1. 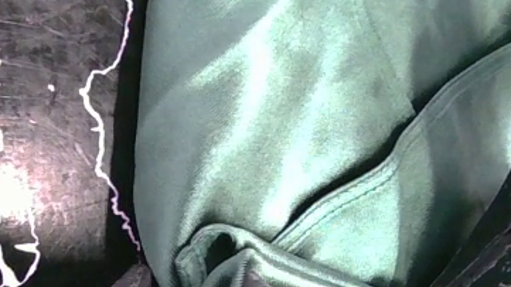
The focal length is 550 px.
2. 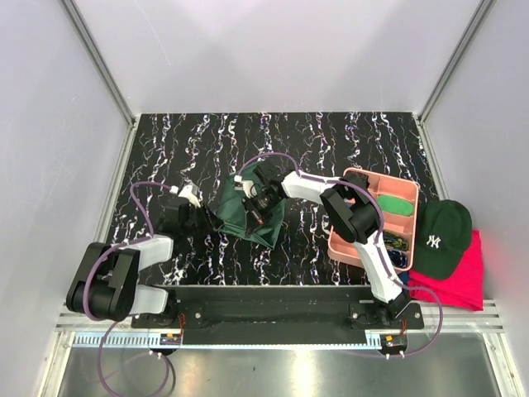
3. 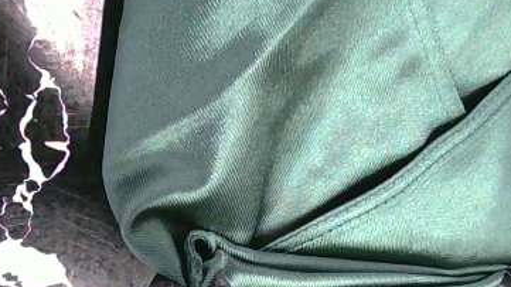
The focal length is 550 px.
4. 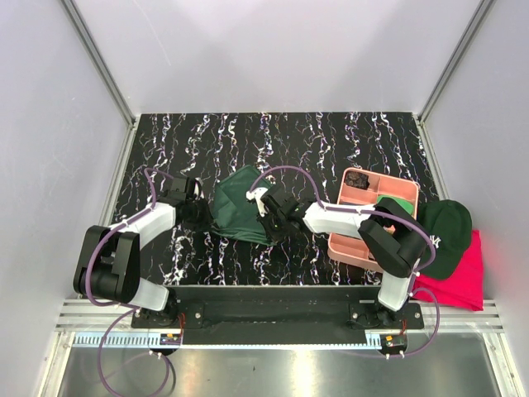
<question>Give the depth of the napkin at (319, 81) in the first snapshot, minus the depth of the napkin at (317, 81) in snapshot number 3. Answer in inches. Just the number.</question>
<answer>1</answer>
